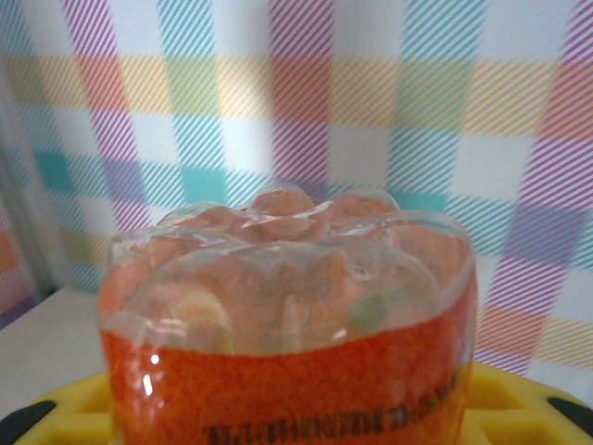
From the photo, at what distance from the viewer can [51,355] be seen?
68.9 cm

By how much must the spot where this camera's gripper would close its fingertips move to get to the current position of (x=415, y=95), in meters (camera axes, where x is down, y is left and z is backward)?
(-0.203, -0.159, -0.379)

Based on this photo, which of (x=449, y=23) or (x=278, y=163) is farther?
(x=278, y=163)

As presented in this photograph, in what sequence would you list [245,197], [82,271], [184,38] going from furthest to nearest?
[82,271] → [245,197] → [184,38]

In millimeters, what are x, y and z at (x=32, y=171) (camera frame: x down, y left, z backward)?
(-109, 543, -755)

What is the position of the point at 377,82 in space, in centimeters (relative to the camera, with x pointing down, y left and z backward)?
(-18.6, -11.3, -48.0)

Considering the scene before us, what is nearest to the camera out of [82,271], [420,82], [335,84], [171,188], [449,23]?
[449,23]

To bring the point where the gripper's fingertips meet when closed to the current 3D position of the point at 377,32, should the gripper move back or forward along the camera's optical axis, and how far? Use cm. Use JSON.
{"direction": "forward", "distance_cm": 36.2}

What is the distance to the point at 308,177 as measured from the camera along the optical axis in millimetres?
569

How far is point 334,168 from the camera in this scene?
1.801 ft

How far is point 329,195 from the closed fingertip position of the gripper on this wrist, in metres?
0.489

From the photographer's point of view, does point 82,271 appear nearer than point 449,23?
No

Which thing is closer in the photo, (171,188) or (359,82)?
(359,82)

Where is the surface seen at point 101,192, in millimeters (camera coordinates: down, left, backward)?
(-62, 379, -720)

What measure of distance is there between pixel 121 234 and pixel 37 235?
25.5 cm

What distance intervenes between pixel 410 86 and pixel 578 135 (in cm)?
20.9

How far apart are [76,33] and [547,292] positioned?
2.743 feet

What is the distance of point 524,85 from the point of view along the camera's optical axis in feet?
1.417

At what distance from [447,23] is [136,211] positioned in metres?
0.606

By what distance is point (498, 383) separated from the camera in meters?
0.067

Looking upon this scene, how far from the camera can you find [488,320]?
22.77 inches

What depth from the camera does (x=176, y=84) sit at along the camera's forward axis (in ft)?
1.873

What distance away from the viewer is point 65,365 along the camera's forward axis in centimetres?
66.6

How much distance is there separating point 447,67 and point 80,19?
56.1cm

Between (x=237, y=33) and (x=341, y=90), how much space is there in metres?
0.167

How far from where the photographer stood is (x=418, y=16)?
1.425ft

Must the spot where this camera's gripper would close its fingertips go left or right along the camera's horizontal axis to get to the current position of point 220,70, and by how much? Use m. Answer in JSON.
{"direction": "left", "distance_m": 0.109}
